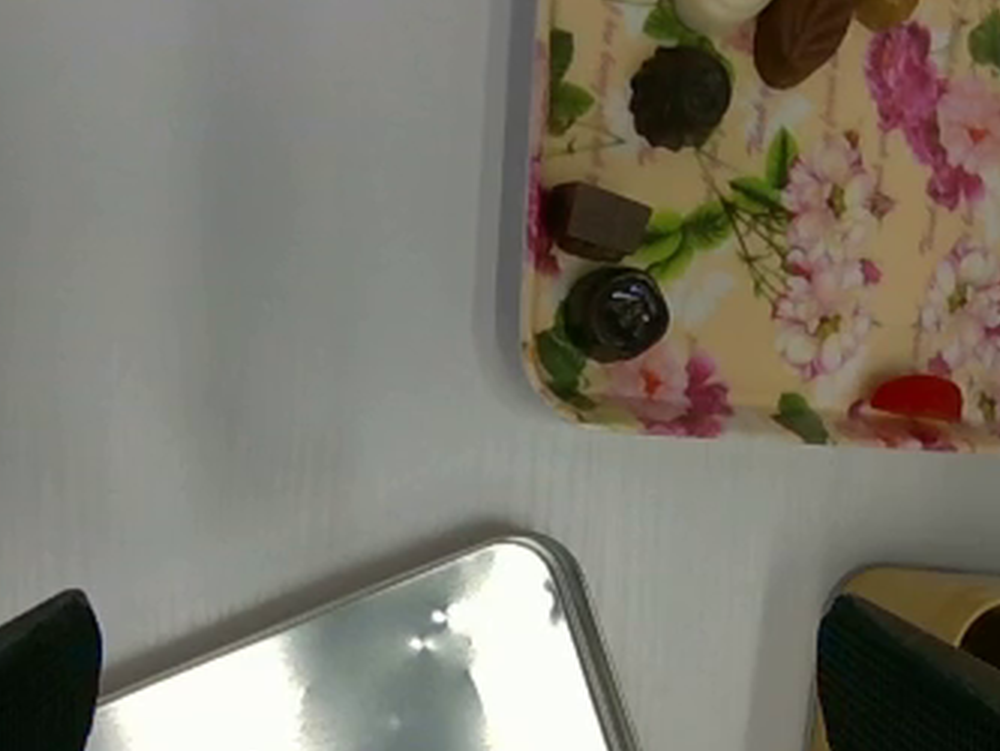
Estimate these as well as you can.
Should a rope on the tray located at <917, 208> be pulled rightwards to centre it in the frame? No.
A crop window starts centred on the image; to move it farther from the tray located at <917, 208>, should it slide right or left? Left.
